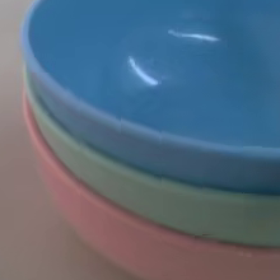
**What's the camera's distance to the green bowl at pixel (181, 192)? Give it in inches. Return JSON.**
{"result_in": 5.0}

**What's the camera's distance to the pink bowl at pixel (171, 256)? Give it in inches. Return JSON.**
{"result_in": 5.5}

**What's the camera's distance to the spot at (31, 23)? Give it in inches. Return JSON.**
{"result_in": 6.5}

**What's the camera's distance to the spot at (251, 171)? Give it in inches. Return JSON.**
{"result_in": 4.7}

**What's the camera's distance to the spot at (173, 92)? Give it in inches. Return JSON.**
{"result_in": 8.8}

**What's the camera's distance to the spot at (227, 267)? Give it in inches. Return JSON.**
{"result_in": 5.4}

